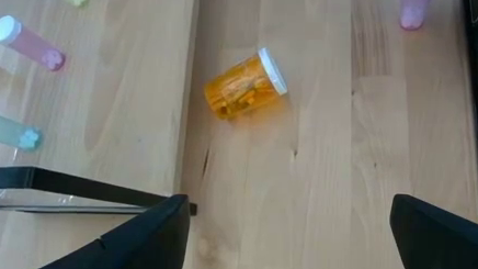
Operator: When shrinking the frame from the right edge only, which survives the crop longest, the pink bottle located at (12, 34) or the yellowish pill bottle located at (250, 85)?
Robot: The pink bottle
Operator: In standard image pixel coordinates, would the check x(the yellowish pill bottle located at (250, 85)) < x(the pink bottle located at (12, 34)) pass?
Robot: No
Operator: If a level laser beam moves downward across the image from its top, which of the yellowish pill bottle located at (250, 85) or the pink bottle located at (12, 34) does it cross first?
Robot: The pink bottle
